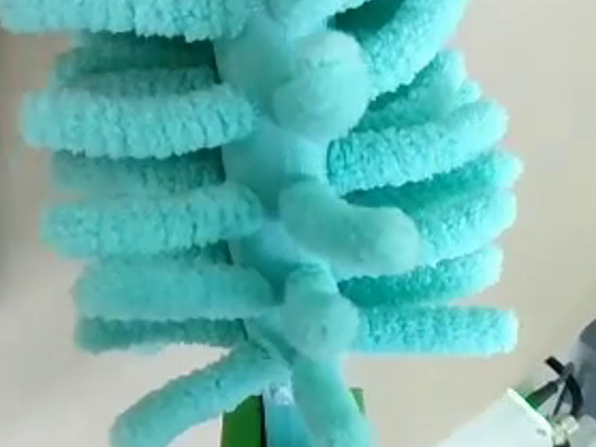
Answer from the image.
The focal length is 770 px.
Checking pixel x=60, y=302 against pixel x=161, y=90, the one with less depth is pixel x=161, y=90.
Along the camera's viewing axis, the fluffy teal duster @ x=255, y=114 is 4.1 inches out.
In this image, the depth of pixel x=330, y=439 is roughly 4.5 inches.
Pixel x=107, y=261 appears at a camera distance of 4.4 inches.
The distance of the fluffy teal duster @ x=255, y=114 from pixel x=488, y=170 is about 1.6 inches.
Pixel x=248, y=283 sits 4.4 inches from the camera.
